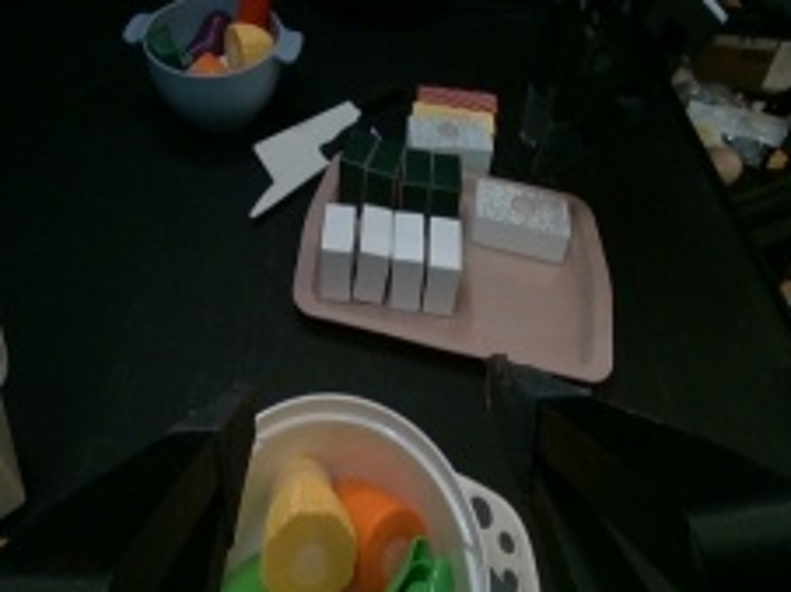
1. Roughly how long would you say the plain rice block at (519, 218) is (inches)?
Around 3.1 inches, longest side.
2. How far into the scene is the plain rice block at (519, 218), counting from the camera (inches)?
I'd estimate 17.6 inches.
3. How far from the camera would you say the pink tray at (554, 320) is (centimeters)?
That's 42.3 centimeters.
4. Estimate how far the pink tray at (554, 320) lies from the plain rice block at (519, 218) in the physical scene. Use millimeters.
Best guess: 69 millimeters.
